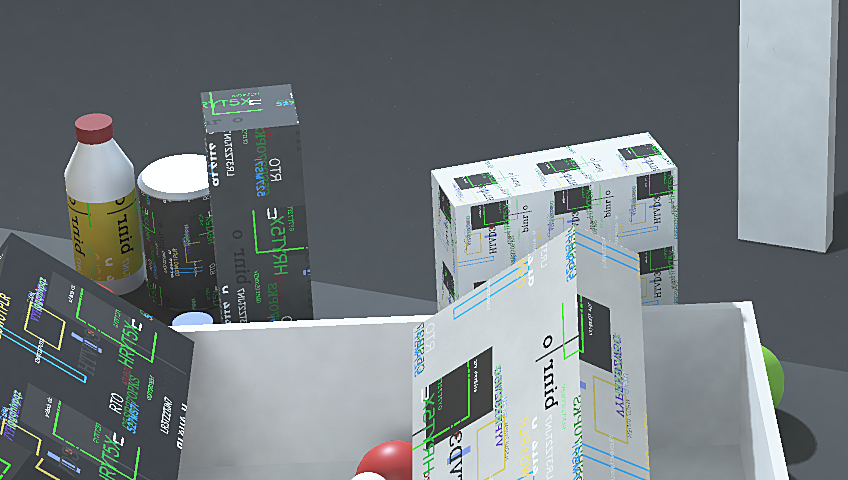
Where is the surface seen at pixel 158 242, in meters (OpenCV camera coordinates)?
(-0.212, 0.002, 2.360)

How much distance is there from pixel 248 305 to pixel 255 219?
2.95 inches

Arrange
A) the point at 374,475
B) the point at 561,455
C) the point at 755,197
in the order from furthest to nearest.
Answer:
1. the point at 755,197
2. the point at 374,475
3. the point at 561,455

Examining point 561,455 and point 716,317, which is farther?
point 716,317

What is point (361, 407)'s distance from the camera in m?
2.159

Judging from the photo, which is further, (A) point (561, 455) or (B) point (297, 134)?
(B) point (297, 134)

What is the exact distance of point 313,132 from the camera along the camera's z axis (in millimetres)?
4589

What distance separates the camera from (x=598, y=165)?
214.6 centimetres

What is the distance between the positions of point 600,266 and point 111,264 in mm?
660

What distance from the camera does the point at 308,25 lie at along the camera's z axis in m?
4.935

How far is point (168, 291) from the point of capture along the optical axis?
2379 millimetres

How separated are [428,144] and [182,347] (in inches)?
97.64

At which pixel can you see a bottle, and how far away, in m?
[104,208], 2.377 m

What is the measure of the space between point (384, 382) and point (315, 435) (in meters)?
0.068

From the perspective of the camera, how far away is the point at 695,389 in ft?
7.068

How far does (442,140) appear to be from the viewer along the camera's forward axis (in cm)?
454.6

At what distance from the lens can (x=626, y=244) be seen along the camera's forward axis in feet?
7.075

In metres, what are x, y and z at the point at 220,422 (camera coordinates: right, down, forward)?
(-0.149, 0.134, 2.165)
